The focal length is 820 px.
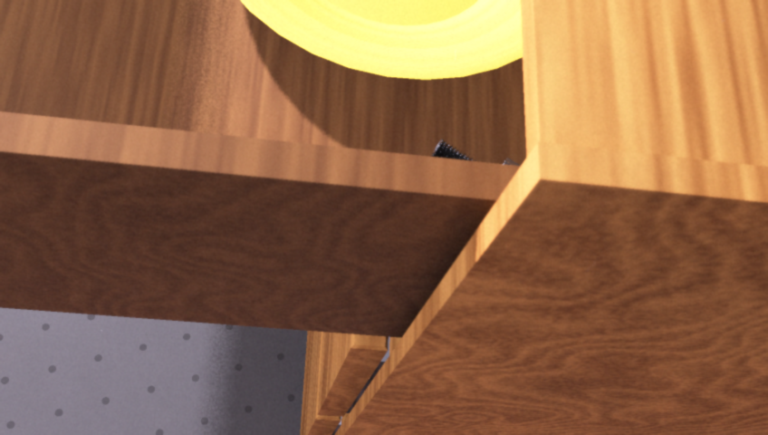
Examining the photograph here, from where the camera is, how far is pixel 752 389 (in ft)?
0.820

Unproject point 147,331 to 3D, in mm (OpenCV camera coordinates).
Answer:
(-150, 72, 519)

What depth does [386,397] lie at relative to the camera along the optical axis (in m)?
0.281

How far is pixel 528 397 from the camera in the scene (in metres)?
0.273

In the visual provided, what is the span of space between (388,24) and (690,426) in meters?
0.189

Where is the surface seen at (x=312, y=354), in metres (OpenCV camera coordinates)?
(-0.040, 0.077, 0.456)

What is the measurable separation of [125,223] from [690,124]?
0.115 meters

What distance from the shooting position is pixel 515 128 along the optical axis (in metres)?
0.286

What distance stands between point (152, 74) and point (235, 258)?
106 mm

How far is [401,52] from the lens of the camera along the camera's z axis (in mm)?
274

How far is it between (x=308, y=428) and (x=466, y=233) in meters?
0.281

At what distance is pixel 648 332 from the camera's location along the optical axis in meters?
0.197

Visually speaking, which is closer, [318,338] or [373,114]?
[373,114]

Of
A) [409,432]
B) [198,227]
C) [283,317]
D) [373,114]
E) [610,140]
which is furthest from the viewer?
[409,432]

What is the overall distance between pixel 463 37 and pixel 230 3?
8.3 centimetres

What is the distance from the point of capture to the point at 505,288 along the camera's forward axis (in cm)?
17.1

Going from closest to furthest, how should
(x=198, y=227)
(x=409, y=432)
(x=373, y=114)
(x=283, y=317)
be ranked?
(x=198, y=227), (x=283, y=317), (x=373, y=114), (x=409, y=432)

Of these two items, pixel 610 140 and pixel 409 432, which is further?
pixel 409 432

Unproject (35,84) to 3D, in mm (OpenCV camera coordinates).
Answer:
(-112, -43, 263)

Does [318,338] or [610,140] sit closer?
[610,140]

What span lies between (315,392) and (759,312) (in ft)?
0.839

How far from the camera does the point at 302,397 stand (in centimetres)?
50.7

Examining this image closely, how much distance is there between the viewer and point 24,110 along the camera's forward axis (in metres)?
0.259
